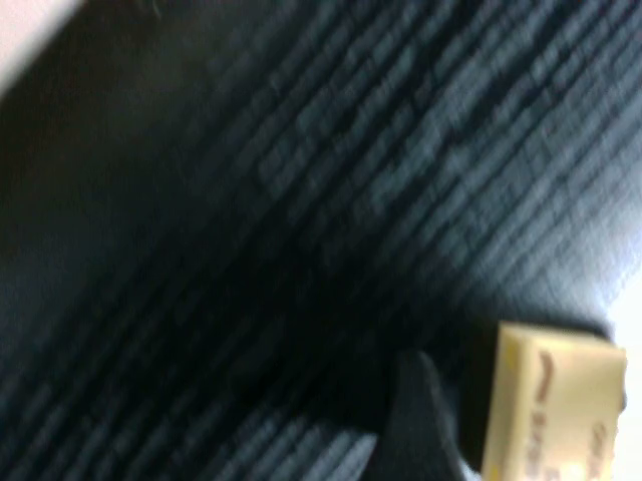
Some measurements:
Estimate the camera's range to the spot at pixel column 222, row 163. I need it in m. 0.10 m
Give the depth of the spot at pixel column 265, row 163 relative to the camera. I need it in m. 0.11 m
depth from camera for the spot at pixel column 385, row 268
I need it in m. 0.11 m
Depth of the spot at pixel column 610, row 33 from the viewer, in m? 0.11 m
